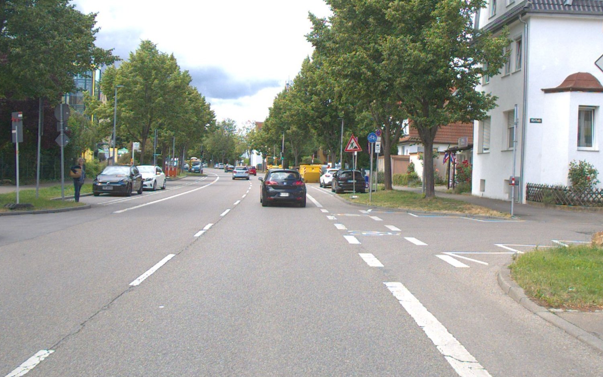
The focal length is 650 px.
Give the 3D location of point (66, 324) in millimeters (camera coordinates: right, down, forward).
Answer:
(-2250, 1243, 6270)

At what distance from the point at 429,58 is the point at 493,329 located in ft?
62.9

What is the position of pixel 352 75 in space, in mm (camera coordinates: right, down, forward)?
(2004, -4286, 25481)

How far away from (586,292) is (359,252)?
4876mm

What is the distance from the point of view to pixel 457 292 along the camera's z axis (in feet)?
26.4

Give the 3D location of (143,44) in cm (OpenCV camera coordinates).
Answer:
(-1211, -1053, 4927)

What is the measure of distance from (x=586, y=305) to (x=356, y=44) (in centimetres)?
2034

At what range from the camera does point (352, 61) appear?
2508cm

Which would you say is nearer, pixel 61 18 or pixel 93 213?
pixel 93 213

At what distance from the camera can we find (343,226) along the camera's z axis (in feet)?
56.8

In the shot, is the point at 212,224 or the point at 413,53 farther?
the point at 413,53

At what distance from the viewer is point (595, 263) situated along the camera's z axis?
9.81m

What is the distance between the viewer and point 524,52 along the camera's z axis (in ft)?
88.8

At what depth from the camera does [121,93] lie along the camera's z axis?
1855 inches

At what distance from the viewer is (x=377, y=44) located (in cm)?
2626

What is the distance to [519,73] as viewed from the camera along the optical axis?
2746 cm

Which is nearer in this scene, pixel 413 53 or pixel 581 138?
pixel 413 53

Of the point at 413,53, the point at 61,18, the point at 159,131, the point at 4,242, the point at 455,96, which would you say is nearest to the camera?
the point at 4,242

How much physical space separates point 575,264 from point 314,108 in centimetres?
5500

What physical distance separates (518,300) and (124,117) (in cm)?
4130

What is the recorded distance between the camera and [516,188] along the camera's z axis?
2265 centimetres

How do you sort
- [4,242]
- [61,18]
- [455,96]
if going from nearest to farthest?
1. [4,242]
2. [61,18]
3. [455,96]

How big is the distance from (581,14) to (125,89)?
31.4 m
